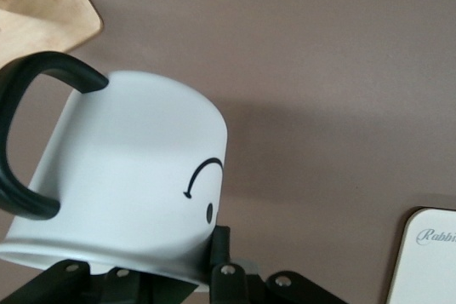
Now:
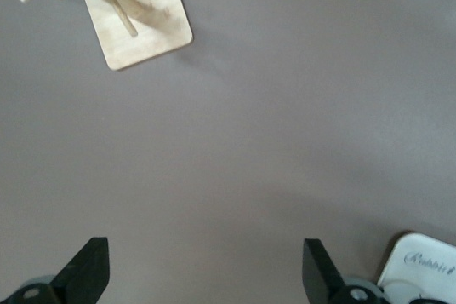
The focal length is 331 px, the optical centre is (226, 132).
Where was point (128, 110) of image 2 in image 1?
[32, 143]
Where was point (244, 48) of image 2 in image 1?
[178, 24]
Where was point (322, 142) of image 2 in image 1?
[302, 128]
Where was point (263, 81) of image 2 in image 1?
[213, 65]
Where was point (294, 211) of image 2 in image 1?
[286, 220]
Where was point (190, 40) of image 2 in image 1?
[98, 27]
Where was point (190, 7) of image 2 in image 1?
out of view
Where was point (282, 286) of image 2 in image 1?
out of view
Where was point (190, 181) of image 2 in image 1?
hidden
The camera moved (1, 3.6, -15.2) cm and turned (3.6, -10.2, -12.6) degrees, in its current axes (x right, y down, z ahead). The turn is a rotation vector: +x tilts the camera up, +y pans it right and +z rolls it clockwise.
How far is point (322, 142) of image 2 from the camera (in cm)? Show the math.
In image 1: (302, 128)
Lens distortion: small
With the camera's turn undone = (302, 128) rotated by (-3.6, 10.2, 12.6) degrees = (364, 174)
Parallax in x = 364 − 322 = 42 px
Pixels from centre = 364 − 226 = 138 px
Depth = (focal length × move right − pixels from centre × move ahead) ÷ parallax = (331 × 1 − 138 × (-15.2)) ÷ 42 = (331 − (-2097.6)) ÷ 42 = 2428.6 ÷ 42 = 57.8 cm
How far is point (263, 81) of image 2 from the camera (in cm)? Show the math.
In image 1: (213, 65)
Lens distortion: small
With the camera's turn undone = (213, 65) rotated by (-3.6, 10.2, 12.6) degrees = (284, 91)
Parallax in x = 284 − 263 = 21 px
Pixels from centre = 284 − 226 = 58 px
Depth = (focal length × move right − pixels from centre × move ahead) ÷ parallax = (331 × 1 − 58 × (-15.2)) ÷ 21 = (331 − (-881.6)) ÷ 21 = 1212.6 ÷ 21 = 57.7 cm
